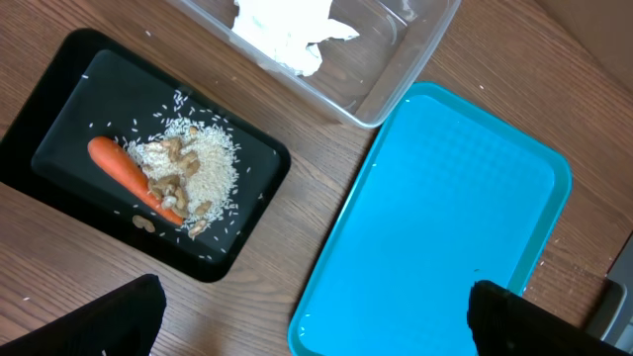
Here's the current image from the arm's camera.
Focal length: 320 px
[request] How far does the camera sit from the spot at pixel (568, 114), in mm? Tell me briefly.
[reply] Along the camera's viewing axis, the spot at pixel (568, 114) is 479 mm out.
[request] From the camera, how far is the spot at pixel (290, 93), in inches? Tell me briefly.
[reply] The spot at pixel (290, 93) sits 16 in from the camera.
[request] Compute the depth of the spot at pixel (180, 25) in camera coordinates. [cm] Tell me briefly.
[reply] The camera sees the spot at pixel (180, 25) at a depth of 38 cm.
